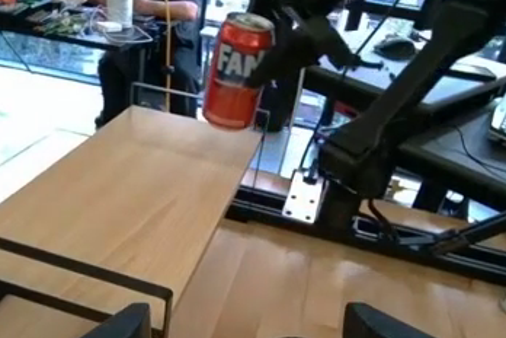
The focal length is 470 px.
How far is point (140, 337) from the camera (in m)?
0.091
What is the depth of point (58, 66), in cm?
361.6
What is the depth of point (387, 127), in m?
0.643
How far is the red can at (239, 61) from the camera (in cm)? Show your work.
Real span ≈ 12.6 cm
Edge pixels: (223, 127), (252, 14)
Span in the image = sqrt((252 - 223)^2 + (127 - 14)^2) = 117 px
Depth = focal length * real span / span in the image = 470 * 12.6 / 117 = 50.6 cm
